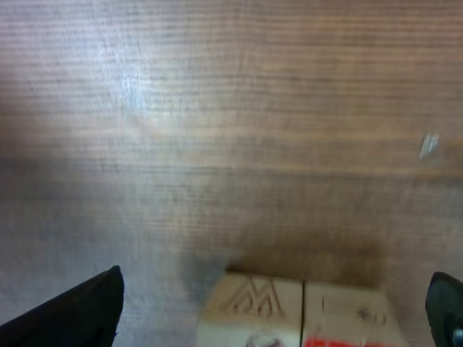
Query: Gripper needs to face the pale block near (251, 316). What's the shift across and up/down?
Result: Translate 7 millimetres to the left and 6 millimetres down.
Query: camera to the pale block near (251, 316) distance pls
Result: Its depth is about 92 millimetres.
